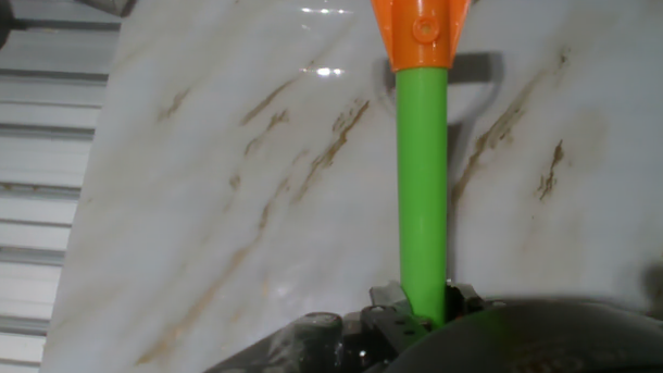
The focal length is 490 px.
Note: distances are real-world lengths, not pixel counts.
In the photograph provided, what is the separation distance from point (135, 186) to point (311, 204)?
0.126 m

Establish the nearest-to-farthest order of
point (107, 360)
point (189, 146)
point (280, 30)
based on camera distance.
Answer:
point (107, 360)
point (189, 146)
point (280, 30)

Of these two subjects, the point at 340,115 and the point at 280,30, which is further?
the point at 280,30

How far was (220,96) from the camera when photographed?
0.366 metres

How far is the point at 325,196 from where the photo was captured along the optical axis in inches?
13.23

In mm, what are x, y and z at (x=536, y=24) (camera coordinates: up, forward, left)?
(120, 364, -151)

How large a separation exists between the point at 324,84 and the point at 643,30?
23.5 centimetres

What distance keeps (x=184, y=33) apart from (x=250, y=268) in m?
0.193

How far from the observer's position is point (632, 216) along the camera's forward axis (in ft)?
1.040

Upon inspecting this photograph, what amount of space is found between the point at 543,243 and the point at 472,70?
0.132 m

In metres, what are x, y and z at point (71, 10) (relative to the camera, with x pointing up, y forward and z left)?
(0.141, 0.400, 0.209)

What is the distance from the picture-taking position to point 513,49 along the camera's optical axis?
1.179 ft

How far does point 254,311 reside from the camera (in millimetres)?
316

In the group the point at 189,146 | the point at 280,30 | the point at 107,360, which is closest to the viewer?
the point at 107,360

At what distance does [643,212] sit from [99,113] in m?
0.384

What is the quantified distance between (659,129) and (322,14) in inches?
9.94

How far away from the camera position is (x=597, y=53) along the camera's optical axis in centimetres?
35.4

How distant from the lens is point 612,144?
333mm

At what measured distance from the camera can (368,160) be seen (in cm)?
34.1

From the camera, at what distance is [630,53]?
0.352 metres

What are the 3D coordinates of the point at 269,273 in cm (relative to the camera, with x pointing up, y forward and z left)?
(-5.7, 32.2, 4.1)

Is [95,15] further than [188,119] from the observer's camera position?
Yes
